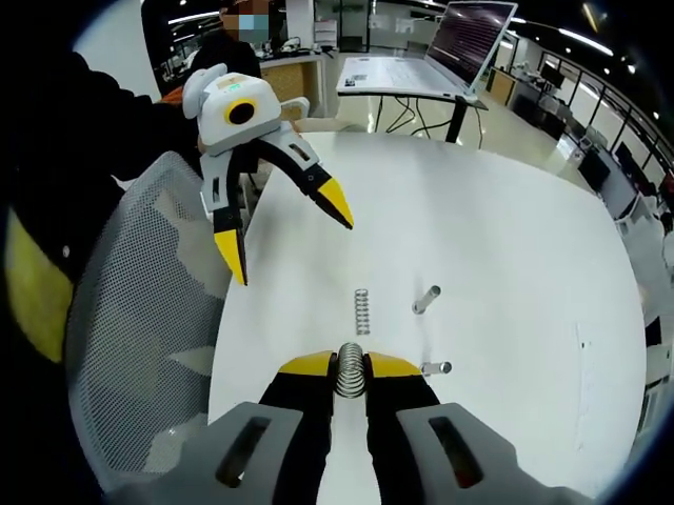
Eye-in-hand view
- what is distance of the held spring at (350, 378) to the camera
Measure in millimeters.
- 100 millimeters
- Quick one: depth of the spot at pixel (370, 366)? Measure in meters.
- 0.099 meters
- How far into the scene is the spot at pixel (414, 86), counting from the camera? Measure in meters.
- 0.307 meters
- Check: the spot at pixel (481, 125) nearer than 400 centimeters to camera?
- yes
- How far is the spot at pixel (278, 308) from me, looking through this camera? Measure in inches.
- 10.1 inches
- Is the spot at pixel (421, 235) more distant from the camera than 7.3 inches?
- yes
